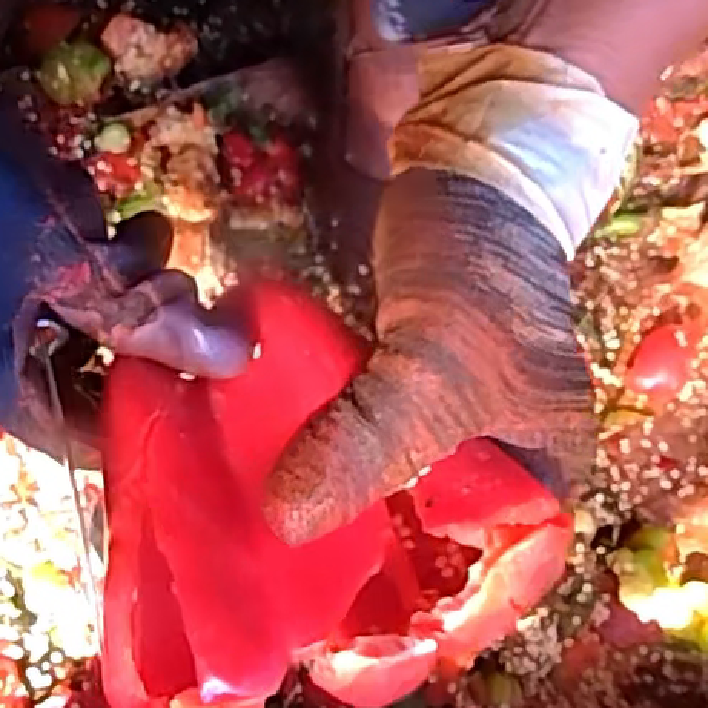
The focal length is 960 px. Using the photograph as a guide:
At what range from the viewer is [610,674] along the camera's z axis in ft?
1.45

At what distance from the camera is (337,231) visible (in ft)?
1.56

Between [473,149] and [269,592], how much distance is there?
0.403ft

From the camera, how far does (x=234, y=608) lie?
23.5cm

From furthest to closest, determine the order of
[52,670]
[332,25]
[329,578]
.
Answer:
[332,25], [52,670], [329,578]

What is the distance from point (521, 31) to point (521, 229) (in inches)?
2.44

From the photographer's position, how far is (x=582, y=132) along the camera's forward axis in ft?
0.84

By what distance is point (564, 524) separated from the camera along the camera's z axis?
0.24m

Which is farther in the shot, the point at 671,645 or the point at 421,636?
the point at 671,645

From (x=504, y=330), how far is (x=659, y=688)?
0.906 ft

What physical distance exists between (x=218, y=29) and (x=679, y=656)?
393 millimetres

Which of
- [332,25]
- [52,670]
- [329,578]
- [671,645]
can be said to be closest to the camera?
[329,578]

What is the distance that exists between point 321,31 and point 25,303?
346mm

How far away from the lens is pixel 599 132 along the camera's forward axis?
0.848 ft

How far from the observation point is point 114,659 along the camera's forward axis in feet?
0.74

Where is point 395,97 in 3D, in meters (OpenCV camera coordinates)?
(0.016, -0.113, 0.442)

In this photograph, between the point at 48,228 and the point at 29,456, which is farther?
the point at 29,456

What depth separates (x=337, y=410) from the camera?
0.24 m

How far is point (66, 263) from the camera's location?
0.25 metres

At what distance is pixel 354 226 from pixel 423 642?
0.884 feet

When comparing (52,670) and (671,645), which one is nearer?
(52,670)

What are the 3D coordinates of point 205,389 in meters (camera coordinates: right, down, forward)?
(-0.042, 0.010, 0.267)

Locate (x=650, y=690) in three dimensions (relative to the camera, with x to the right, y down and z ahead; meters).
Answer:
(0.132, 0.153, 0.446)
